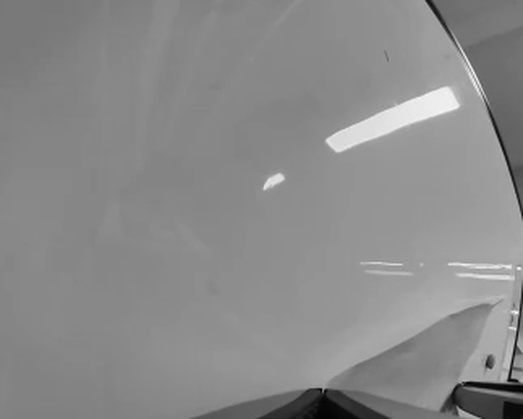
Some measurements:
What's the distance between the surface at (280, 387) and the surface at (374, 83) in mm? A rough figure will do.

roughly 191 mm

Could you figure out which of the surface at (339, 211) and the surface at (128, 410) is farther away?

the surface at (339, 211)

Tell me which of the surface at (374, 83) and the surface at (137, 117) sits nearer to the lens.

the surface at (137, 117)

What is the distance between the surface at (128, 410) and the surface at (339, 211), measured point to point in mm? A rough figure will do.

roughly 122 mm

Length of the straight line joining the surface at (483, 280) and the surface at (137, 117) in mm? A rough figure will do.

roughly 375 mm

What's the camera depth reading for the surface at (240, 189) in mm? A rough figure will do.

roughly 98 mm

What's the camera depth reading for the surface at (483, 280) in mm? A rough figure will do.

roughly 225 mm

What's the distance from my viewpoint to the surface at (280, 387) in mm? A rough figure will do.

roughly 88 mm

